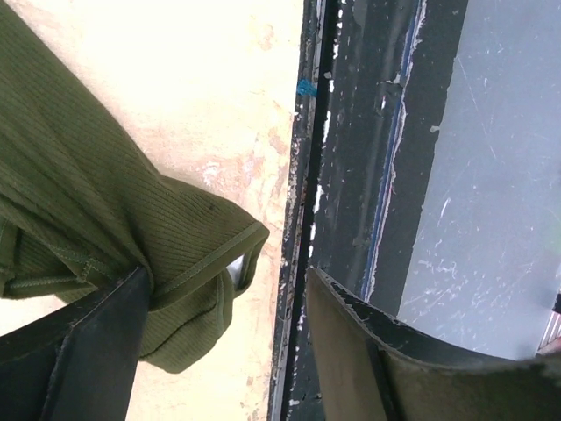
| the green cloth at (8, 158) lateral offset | 8 centimetres left |
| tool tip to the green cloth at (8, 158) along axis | 3 centimetres |
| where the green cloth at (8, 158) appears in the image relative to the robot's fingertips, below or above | above |
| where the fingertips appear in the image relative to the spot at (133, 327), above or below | above |
